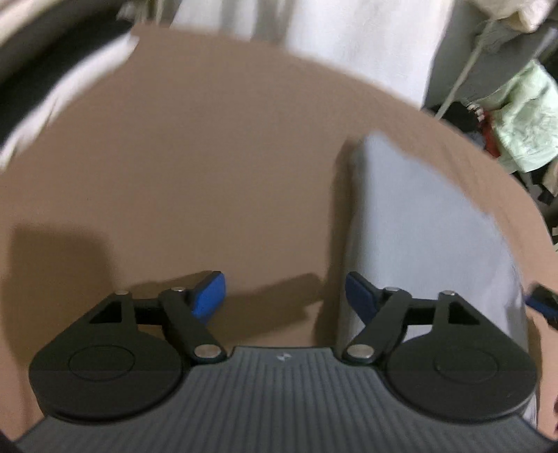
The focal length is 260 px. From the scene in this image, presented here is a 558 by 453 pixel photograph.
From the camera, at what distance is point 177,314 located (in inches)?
3.27

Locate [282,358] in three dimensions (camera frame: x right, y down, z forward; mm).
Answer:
(0, 34, 64)

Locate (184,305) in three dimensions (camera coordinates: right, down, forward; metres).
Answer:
(-0.037, 0.028, 0.090)

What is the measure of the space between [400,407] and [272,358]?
0.118ft

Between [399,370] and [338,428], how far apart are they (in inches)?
0.90

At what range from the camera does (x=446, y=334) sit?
6.3 cm

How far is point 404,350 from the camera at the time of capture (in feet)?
0.202

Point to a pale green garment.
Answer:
(523,115)

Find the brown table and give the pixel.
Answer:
[209,146]

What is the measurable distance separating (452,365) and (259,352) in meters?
0.053

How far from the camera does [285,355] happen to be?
65 millimetres

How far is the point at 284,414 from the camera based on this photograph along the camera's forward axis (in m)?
0.045

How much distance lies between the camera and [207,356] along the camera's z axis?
0.063 meters

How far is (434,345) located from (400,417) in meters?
0.027

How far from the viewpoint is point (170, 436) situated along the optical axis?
38 mm

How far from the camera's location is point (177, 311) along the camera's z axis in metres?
0.085
